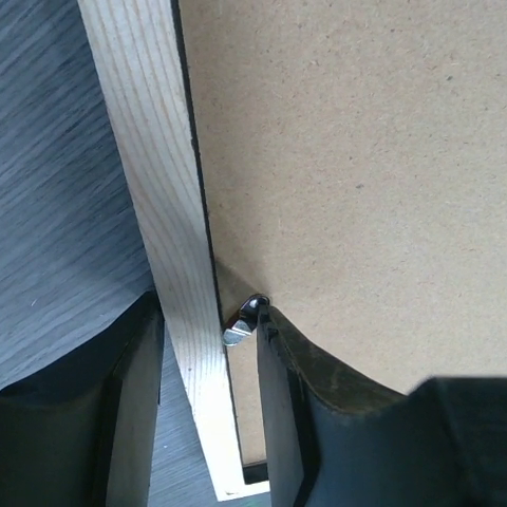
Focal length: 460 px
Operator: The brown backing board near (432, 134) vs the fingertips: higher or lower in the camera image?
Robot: Higher.
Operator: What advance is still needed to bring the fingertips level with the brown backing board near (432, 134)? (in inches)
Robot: 0.6 inches.
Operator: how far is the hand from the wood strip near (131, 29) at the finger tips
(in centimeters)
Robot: 9.2 centimeters.
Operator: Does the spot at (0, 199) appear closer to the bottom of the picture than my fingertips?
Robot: No.
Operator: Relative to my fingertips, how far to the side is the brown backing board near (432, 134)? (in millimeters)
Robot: Right by 58 millimeters.
